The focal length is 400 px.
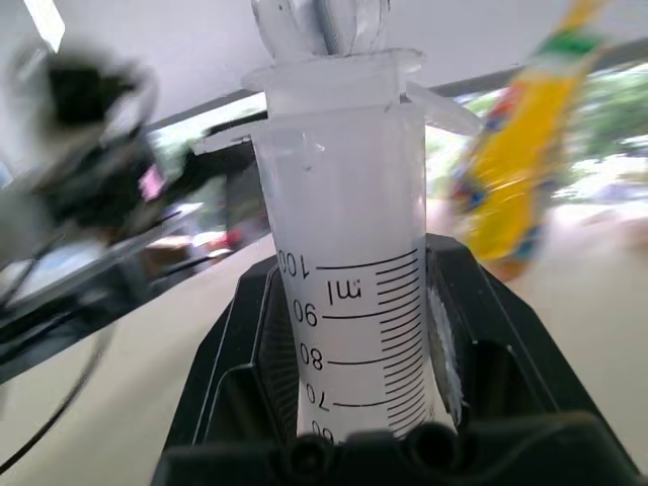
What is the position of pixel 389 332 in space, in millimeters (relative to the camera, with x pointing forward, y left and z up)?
(78, -14, -18)

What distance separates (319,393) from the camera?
8.5cm

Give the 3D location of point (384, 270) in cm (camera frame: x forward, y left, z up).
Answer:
(7.5, -1.2, -0.5)

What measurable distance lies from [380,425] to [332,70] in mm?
71

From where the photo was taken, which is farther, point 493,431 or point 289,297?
point 289,297

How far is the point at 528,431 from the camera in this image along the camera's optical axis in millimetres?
56

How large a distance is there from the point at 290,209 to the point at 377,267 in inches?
0.77

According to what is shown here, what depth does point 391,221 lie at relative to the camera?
0.242 ft

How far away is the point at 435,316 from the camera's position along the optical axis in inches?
3.04

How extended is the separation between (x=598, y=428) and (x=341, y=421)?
4.7cm

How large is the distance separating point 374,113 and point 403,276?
31 mm

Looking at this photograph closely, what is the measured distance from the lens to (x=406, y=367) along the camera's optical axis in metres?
0.082

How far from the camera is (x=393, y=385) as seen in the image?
0.270ft

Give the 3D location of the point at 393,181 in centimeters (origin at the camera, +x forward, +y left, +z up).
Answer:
(7.3, -1.4, 1.1)

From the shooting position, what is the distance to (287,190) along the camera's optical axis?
0.242 feet

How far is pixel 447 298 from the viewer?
2.73 inches

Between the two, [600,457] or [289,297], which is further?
[289,297]

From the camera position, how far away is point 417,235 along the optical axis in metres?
0.078
